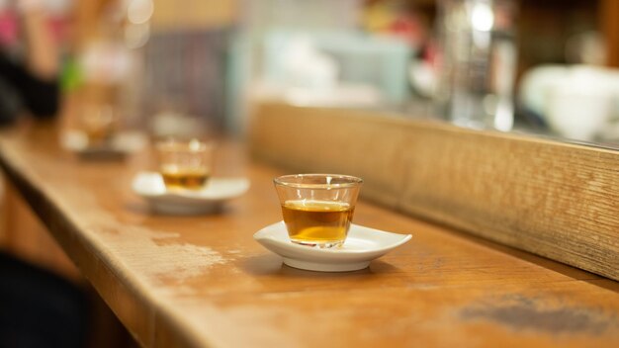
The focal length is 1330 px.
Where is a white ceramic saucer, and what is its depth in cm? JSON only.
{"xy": [330, 257], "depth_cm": 98.2}
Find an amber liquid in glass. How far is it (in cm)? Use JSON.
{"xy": [317, 221], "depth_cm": 101.6}
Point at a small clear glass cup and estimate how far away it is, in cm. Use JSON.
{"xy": [317, 207], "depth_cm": 102.6}
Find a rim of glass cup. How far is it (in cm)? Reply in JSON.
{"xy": [317, 186], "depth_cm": 103.3}
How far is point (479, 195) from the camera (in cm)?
121.5
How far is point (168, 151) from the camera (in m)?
1.35
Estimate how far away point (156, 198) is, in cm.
126.5
